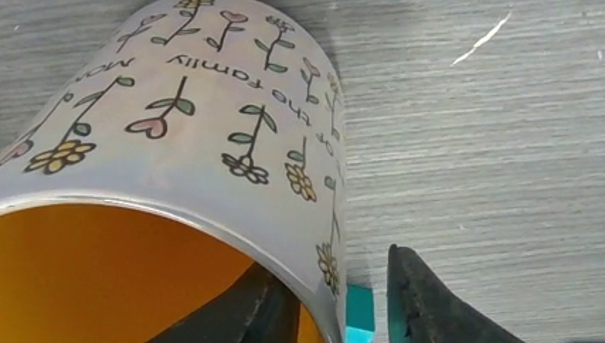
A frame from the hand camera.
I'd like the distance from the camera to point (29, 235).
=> 154 millimeters.
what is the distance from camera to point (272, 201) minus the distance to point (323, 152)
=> -34 millimeters.
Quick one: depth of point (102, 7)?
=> 208 millimeters.
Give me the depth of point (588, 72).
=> 208 millimeters.
